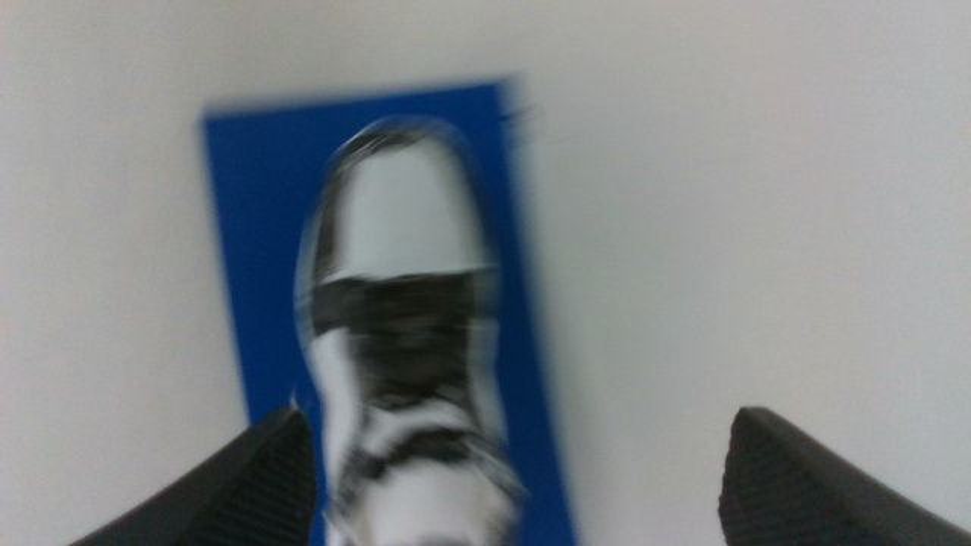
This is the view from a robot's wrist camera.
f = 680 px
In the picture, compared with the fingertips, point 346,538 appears lower.
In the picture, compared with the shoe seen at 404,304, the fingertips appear lower.
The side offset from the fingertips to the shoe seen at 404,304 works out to 3 cm left.
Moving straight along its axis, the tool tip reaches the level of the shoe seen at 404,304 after 6 cm.
